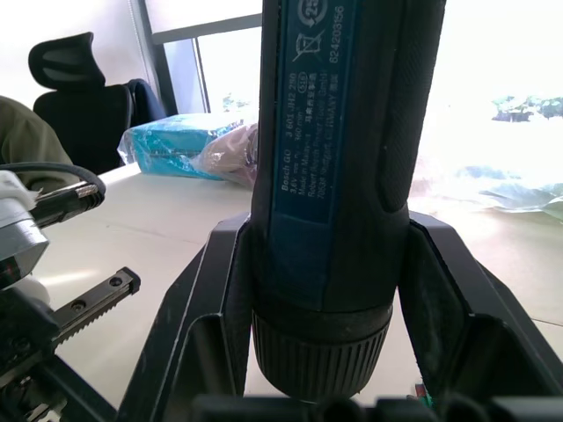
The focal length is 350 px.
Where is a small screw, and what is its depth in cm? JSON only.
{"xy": [79, 305], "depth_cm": 16.8}
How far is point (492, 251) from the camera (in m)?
0.299
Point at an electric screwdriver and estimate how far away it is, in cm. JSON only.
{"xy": [345, 91], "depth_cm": 6.0}
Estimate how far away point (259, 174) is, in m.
0.074
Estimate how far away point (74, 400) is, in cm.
13.7
